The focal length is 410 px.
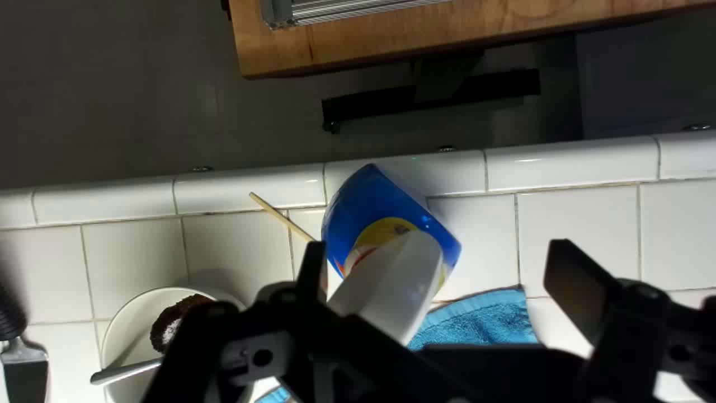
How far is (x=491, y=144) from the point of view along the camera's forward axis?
4.101 feet

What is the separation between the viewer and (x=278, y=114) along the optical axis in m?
1.369

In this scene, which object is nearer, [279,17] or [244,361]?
[244,361]

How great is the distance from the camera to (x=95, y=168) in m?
1.465

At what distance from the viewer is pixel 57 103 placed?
4.808 feet

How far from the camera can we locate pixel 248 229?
42.2cm

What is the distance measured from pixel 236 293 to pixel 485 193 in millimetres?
272

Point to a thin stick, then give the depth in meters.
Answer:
(279, 215), 0.415 meters

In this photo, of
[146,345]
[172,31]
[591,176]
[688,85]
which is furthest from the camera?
[172,31]

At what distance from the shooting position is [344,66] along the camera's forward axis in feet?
1.918

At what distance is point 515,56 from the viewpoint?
1.202 meters

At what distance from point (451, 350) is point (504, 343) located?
1.166 ft

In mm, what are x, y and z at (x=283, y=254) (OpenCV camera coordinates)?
(-79, 51, 421)

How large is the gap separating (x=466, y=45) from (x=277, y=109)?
932 mm

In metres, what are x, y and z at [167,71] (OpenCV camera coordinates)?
(-0.668, -0.459, 1.416)

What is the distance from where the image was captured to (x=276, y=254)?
42.2cm

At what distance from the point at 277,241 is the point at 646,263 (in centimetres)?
35.6

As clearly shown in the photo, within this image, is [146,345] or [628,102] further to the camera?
[628,102]
